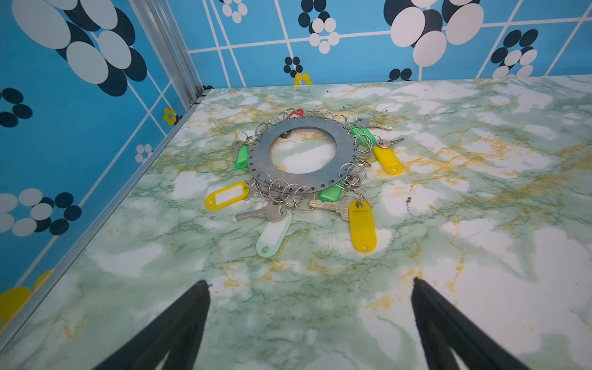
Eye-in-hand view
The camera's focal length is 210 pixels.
Operator: If this photo were mirrored horizontally, which would appear on the left, the key at <340, 206> or the green tag at <243, 152>?
Robot: the key
Operator: Would nudging the yellow tag at <362, 229> leftward in the camera's view give it more room from the green tag at <243, 152>?
Robot: no
Operator: If you crop this photo from the bottom edge upward, is the green tag at <243, 152> the last of the two to be cut away, compared with the yellow tag at <362, 229>?
Robot: yes
